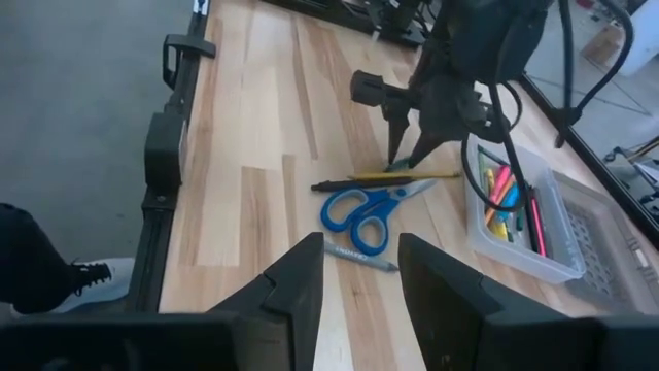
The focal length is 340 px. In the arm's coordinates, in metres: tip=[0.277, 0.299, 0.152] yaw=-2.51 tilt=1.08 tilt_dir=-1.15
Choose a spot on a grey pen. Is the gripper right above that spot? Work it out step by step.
Grey pen: pixel (340, 251)
Spot straight below the gripper: (257, 358)
Error right in the picture ≈ 0.065 m
Error up in the picture ≈ 0.097 m
Picture right, in the arm's axes = (cos(yaw), sin(yaw)) = (cos(-2.51), sin(-2.51)) = (-0.807, -0.590)
Picture up, in the arm's axes = (-sin(yaw), cos(yaw)) = (0.590, -0.807)
Move = error right · picture right + error up · picture up = 0.065 · (-0.807, -0.590) + 0.097 · (0.590, -0.807) = (0.005, -0.117) m
New position = tip + move = (0.277, 0.299) + (0.005, -0.117) = (0.282, 0.182) m
Distance to move = √(0.005² + (-0.117)²) = 0.117 m
Lined up (within 0.02 m)? 0.117 ≥ 0.02, so no
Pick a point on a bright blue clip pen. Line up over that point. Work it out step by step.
Bright blue clip pen: pixel (501, 214)
Spot straight below the gripper: (257, 358)
Error right in the picture ≈ 0.277 m
Error up in the picture ≈ 0.181 m
Picture right, in the arm's axes = (cos(yaw), sin(yaw)) = (cos(-2.51), sin(-2.51)) = (-0.807, -0.590)
Picture up, in the arm's axes = (-sin(yaw), cos(yaw)) = (0.590, -0.807)
Move = error right · picture right + error up · picture up = 0.277 · (-0.807, -0.590) + 0.181 · (0.590, -0.807) = (-0.117, -0.309) m
New position = tip + move = (0.277, 0.299) + (-0.117, -0.309) = (0.160, -0.010) m
Distance to move = √((-0.117)² + (-0.309)²) = 0.330 m
Lined up to begin with (within 0.02 m)? 0.330 ≥ 0.02, so no
